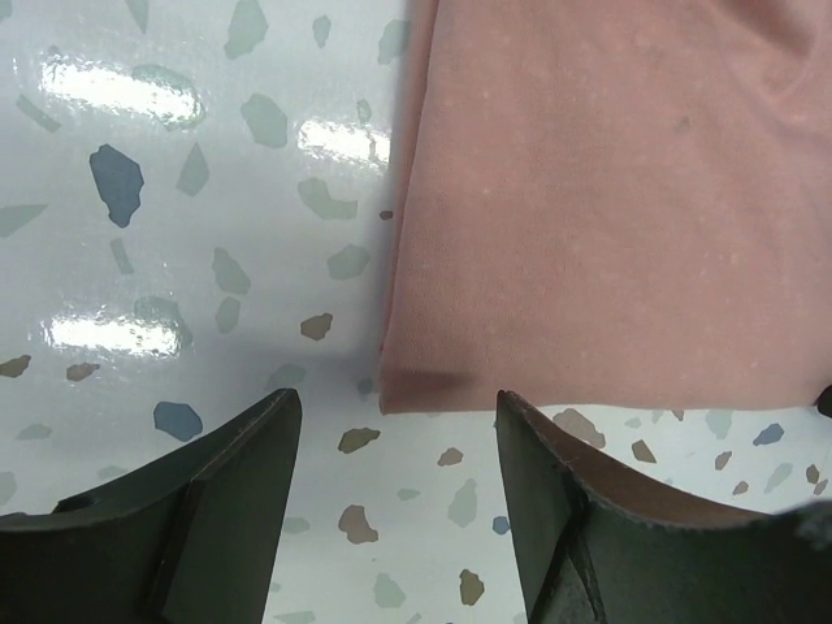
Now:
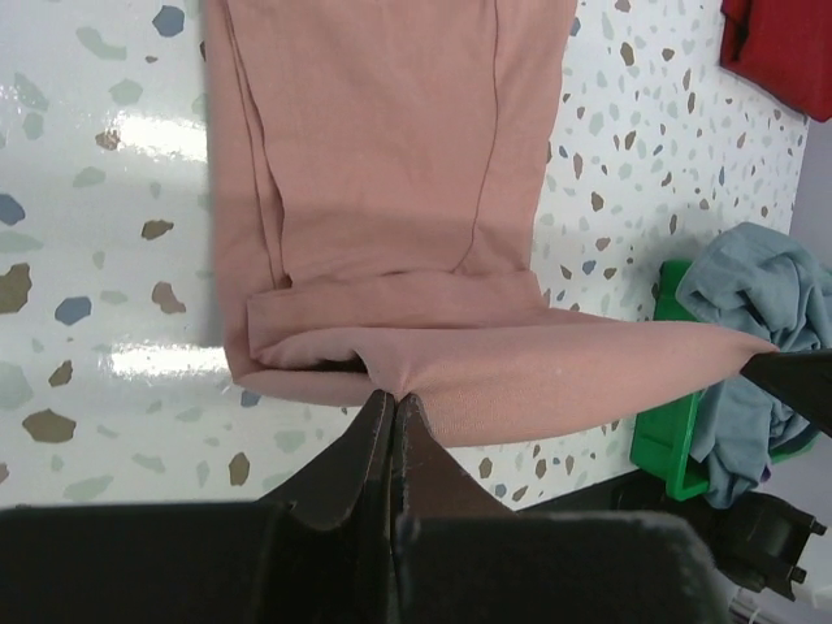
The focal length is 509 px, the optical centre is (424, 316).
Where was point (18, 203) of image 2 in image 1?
[197, 414]
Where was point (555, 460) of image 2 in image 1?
out of view
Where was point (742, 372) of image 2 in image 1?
moved
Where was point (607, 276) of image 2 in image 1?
out of view
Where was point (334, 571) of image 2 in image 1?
on the gripper
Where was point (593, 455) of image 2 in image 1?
out of view
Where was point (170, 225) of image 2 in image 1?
[377, 434]
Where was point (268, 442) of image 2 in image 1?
out of view
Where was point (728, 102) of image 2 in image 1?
out of view
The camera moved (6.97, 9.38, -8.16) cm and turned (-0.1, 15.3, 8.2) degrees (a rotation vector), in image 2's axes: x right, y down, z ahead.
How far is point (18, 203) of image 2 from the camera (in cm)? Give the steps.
In image 1: (197, 414)
Lens distortion: small
Without the rotation = (197, 414) rotated by (0.1, -15.3, -8.2) degrees = (28, 478)
Parallax in y = 478 - 203 = 275 px
Pixels from centre = 478 - 316 = 162 px
Depth = (focal length × move down - pixels from centre × move ahead) / parallax = (509 × 9.38 - 162 × (-8.16)) / 275 = (4774.42 - (-1321.92)) / 275 = 6096.34 / 275 = 22.2 cm
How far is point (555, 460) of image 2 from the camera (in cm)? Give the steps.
In image 1: out of view, so can't triangulate
Estimated depth ≈ 47.0 cm
